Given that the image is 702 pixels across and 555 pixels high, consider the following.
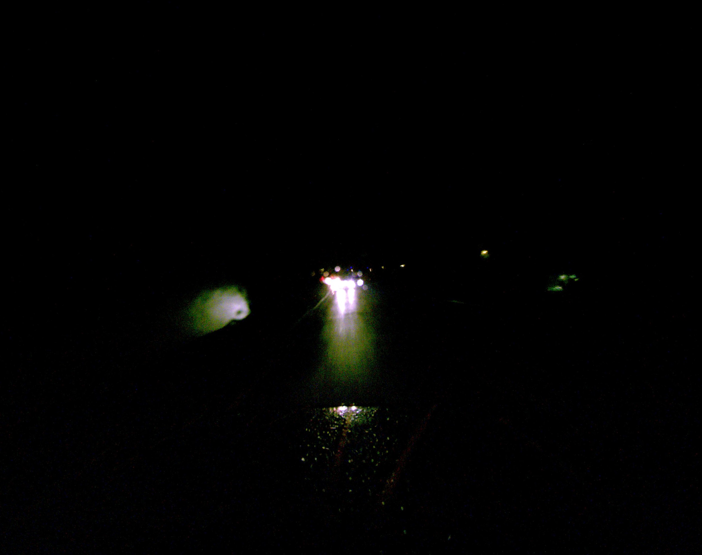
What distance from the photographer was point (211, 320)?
681cm

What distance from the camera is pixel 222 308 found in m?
7.67

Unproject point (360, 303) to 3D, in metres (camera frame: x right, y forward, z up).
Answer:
(0.47, 15.04, -1.41)

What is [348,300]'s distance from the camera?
59.1 ft

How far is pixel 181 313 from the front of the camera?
5488 mm

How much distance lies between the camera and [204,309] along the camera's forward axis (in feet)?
21.4

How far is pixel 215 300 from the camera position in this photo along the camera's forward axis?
725 centimetres

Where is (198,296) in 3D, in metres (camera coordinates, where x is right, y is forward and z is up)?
(-3.96, 6.35, -0.42)

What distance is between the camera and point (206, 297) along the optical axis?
6777 mm

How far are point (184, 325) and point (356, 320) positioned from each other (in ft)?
18.2

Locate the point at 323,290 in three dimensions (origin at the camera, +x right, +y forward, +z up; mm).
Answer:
(-3428, 29564, -1202)

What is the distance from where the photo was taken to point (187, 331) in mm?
5560

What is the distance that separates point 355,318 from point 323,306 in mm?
4600

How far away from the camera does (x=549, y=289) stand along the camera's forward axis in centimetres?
6096

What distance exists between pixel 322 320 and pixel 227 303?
3498mm

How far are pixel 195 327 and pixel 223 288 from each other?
6.94ft
